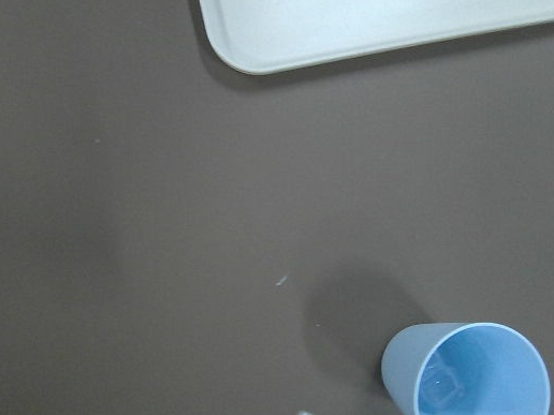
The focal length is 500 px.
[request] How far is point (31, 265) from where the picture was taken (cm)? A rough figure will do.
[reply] 31 centimeters.
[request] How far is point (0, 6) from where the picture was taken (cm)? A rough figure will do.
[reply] 33 centimeters.
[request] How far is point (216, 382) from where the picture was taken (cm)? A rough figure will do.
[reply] 32 centimeters.
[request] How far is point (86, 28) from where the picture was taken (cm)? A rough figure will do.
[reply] 34 centimeters.
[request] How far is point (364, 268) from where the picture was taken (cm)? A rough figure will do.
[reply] 34 centimeters.
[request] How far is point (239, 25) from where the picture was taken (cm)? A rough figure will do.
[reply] 35 centimeters.
